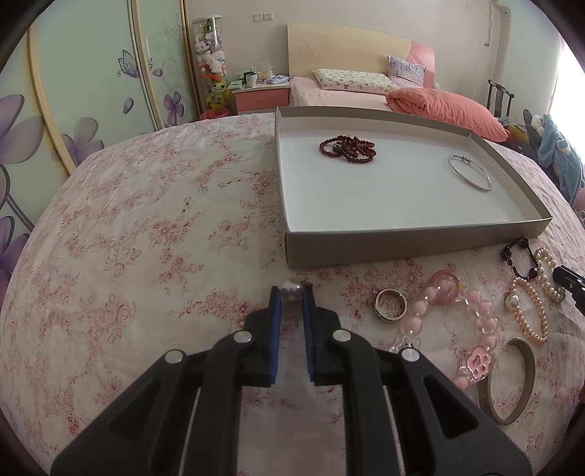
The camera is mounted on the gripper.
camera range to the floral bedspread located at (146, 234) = 16 cm
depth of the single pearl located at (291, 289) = 12 cm
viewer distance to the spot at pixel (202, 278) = 14 cm
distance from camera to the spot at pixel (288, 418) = 9 cm
